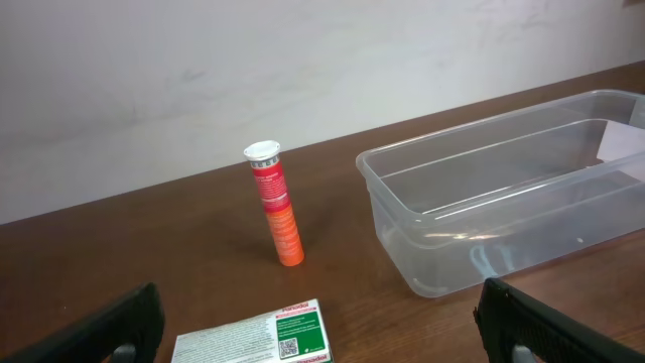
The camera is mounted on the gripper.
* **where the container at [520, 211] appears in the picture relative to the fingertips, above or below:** above
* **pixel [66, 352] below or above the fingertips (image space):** below
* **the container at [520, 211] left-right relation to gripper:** right
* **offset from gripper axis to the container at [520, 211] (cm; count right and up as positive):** [15, -6]
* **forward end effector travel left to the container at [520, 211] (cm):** 14
